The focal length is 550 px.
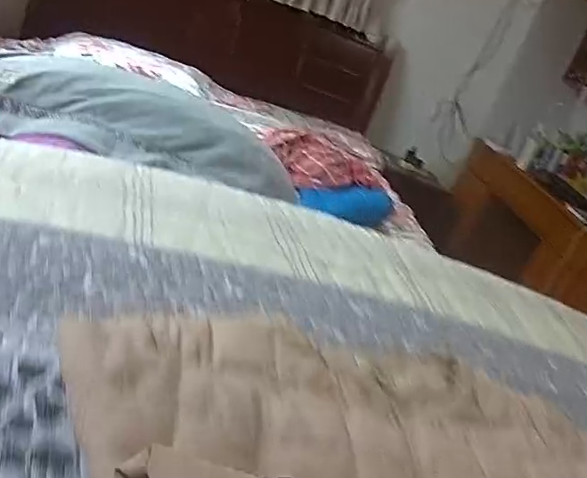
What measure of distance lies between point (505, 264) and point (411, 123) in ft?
3.123

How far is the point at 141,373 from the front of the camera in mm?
317

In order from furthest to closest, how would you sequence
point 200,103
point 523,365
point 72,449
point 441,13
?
point 441,13 > point 200,103 > point 523,365 > point 72,449

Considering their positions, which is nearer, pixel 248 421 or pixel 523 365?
pixel 248 421

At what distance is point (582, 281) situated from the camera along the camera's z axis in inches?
88.51

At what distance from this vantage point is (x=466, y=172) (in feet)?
10.604

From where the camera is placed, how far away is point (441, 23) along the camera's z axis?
2.851 m

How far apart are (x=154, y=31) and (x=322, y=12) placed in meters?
0.818

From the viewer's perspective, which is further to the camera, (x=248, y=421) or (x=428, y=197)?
(x=428, y=197)

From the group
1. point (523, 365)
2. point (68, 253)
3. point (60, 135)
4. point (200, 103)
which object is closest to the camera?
point (68, 253)

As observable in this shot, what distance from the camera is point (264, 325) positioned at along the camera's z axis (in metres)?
0.425

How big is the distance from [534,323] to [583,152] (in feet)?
9.401

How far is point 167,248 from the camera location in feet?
1.726

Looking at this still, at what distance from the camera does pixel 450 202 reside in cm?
310.7

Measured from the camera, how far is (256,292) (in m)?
0.509

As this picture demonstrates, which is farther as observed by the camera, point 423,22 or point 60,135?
point 423,22

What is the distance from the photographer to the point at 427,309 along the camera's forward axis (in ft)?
2.094

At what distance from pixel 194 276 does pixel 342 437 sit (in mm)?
215

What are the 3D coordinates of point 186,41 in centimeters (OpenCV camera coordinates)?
(-48.5, -98.2, 252.5)

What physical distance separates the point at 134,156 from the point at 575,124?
3203mm

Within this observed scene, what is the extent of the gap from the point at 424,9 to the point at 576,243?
57.28 inches

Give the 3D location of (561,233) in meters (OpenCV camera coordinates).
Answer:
(1.302, -0.089, 2.455)

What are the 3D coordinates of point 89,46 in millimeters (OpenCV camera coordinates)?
(-833, -866, 2152)
